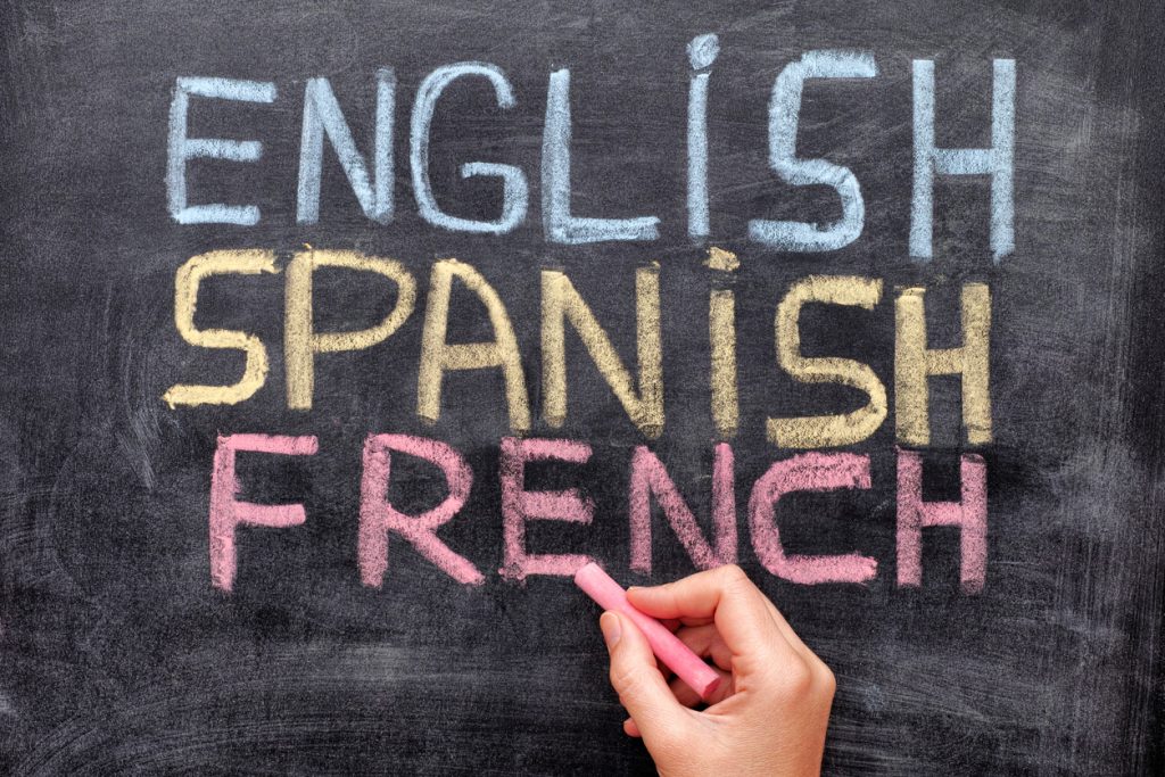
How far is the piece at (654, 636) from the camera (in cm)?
104.5
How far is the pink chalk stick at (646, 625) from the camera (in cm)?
104.5
